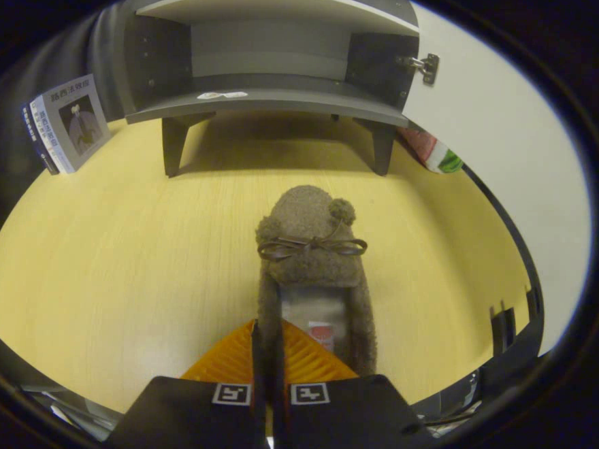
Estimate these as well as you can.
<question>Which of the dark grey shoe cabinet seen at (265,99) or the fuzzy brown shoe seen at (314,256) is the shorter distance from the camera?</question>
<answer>Looks like the fuzzy brown shoe.</answer>
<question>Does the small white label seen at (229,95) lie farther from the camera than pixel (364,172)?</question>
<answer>Nope.</answer>
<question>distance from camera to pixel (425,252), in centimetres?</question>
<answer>The depth is 25.5 centimetres.</answer>
